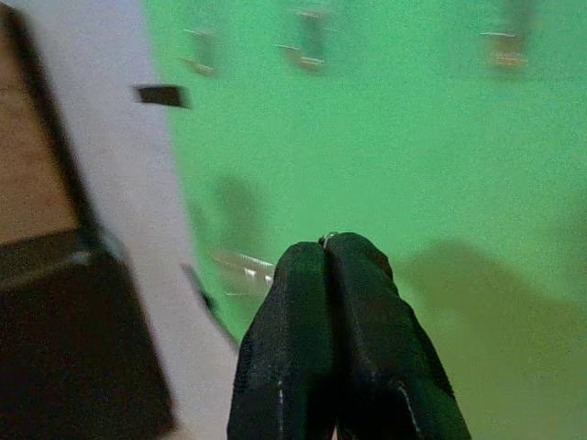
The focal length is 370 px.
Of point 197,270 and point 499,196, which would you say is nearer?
point 499,196

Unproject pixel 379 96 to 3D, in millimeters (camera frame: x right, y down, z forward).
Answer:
(39, -53, 164)

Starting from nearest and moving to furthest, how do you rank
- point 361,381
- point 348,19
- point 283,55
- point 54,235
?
point 361,381 < point 348,19 < point 283,55 < point 54,235

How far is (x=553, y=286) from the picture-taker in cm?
13.5

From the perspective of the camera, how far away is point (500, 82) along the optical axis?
0.413ft

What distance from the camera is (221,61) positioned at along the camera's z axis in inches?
9.50

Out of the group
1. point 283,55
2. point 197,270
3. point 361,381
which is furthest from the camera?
point 197,270

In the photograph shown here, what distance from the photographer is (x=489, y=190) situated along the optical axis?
0.141 m

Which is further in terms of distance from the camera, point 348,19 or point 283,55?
point 283,55

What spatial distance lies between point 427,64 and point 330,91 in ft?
0.173

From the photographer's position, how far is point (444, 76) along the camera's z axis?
0.458 feet

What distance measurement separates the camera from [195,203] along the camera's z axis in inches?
13.88

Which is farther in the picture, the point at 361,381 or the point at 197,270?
the point at 197,270

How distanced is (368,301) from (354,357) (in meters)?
0.011

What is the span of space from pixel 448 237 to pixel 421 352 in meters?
0.111

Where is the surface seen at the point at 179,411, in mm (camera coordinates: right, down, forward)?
(-249, 435, 816)

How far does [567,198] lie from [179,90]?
10.63 inches

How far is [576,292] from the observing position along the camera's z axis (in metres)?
0.130

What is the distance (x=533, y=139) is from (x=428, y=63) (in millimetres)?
48

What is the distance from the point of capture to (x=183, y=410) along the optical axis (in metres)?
0.787

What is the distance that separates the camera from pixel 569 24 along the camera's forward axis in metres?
0.108

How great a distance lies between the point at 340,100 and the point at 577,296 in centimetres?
12.6

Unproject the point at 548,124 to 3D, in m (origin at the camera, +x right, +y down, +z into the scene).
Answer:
(0.085, -0.030, 0.120)
